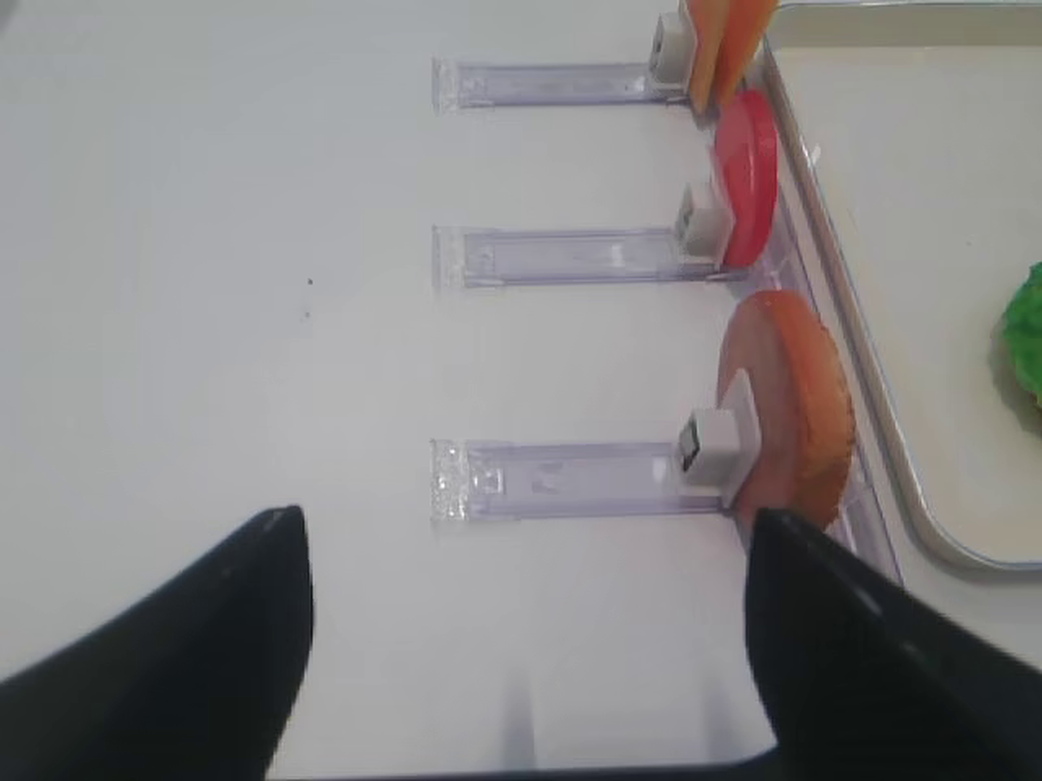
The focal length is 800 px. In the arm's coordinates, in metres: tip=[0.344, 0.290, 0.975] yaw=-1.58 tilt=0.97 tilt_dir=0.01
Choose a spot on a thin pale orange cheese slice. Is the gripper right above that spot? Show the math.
Thin pale orange cheese slice: at (728, 56)
Spot straight below the gripper: (535, 748)
Error right in the picture ≈ 0.114 m
Error up in the picture ≈ 0.339 m
Picture right, in the arm's axes = (cos(yaw), sin(yaw)) = (cos(-1.58), sin(-1.58)) = (-0.009, -1.000)
Picture up, in the arm's axes = (-sin(yaw), cos(yaw)) = (1.000, -0.009)
Move = error right × picture right + error up × picture up = 0.114 × (-0.009, -1.000) + 0.339 × (1.000, -0.009) = (0.338, -0.117) m
Target = tip + move = (0.344, 0.290) + (0.338, -0.117) = (0.682, 0.173) m
Length of the move = √(0.338² + (-0.117)²) = 0.358 m
Lined up (within 0.02 m)? 0.358 ≥ 0.02, so no
